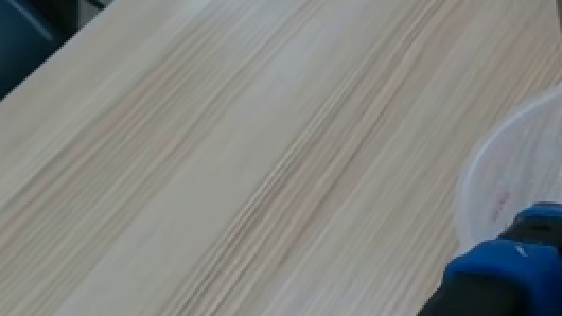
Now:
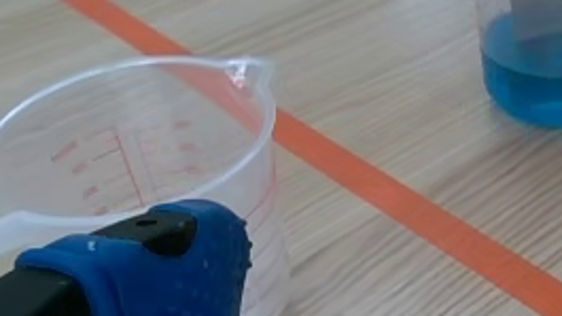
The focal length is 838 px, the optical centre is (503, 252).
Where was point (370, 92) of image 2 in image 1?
out of view
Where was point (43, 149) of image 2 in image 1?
out of view
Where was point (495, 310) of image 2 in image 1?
out of view
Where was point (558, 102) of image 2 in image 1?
out of view
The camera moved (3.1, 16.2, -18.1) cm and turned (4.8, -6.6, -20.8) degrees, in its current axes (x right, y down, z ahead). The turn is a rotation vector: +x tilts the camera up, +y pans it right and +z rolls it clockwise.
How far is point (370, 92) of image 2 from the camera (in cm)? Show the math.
Same point in image 1: out of view, so can't triangulate
Estimated depth: about 44.9 cm
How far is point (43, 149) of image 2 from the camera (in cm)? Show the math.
Same point in image 1: out of view, so can't triangulate
Estimated depth: about 28.4 cm
